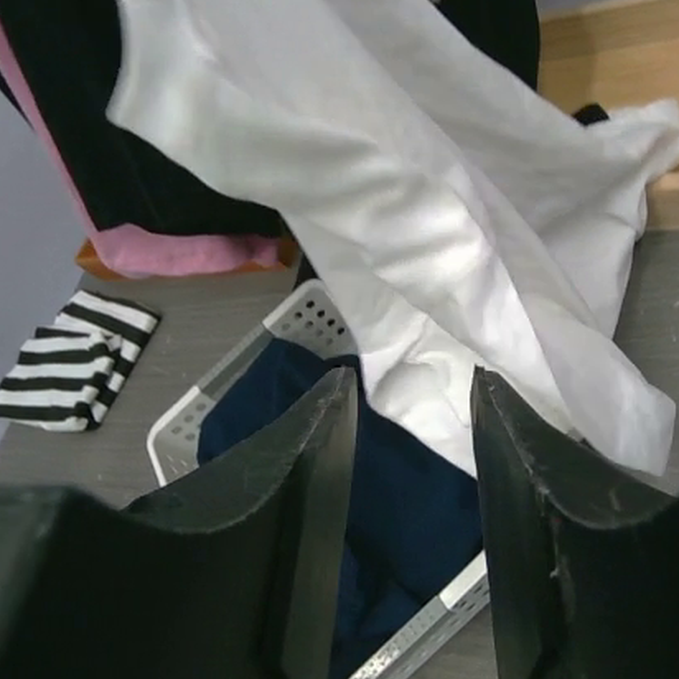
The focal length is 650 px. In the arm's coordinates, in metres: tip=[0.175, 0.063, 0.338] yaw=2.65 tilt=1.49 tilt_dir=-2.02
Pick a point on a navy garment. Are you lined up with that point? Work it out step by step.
Navy garment: pixel (414, 528)
Where the gripper would land if it went straight down: (662, 612)
Gap right in the picture: about -0.124 m
Gap up in the picture: about 0.043 m
Picture right, in the arm's axes = (cos(yaw), sin(yaw)) = (cos(2.65), sin(2.65)) = (-0.882, 0.472)
Picture up, in the arm's axes = (-sin(yaw), cos(yaw)) = (-0.472, -0.882)
Move = gap right * picture right + gap up * picture up = -0.124 * (-0.882, 0.472) + 0.043 * (-0.472, -0.882) = (0.089, -0.096) m
Goal = tip + move = (0.175, 0.063) + (0.089, -0.096) = (0.264, -0.033) m
Distance to move = sqrt(0.089^2 + (-0.096)^2) = 0.131 m
Lined up (within 0.02 m)? 0.131 >= 0.02, so no
